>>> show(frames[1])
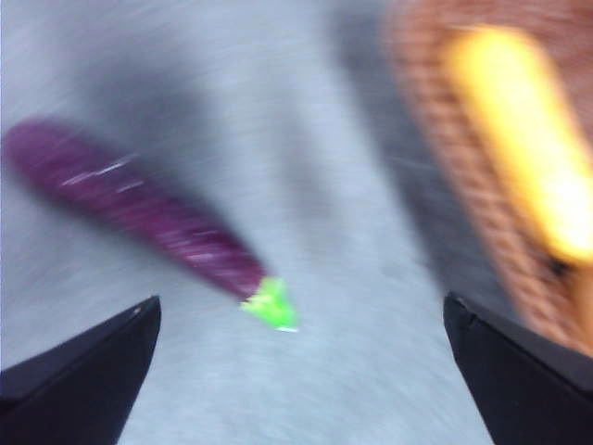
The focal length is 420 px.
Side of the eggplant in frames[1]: left.
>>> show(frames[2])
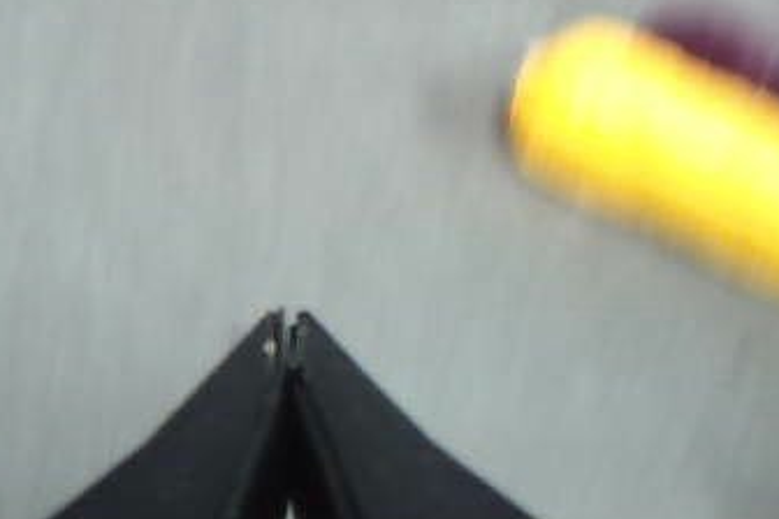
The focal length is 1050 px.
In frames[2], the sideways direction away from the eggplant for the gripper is left.
